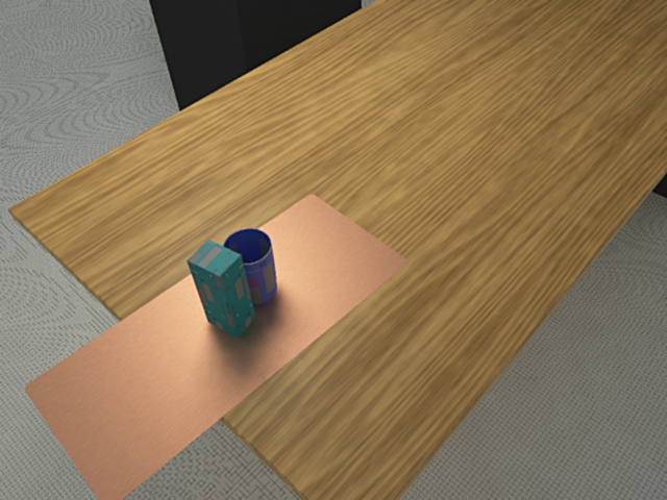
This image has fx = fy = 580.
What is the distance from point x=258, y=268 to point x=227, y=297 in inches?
3.3 in

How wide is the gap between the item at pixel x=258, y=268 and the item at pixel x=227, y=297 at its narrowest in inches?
0.4 in

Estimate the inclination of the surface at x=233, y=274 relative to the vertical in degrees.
0 deg

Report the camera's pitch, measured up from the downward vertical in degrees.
42 deg

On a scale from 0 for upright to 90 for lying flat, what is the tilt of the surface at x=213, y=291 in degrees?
0 deg

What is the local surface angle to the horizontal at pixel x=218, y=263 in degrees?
0 deg

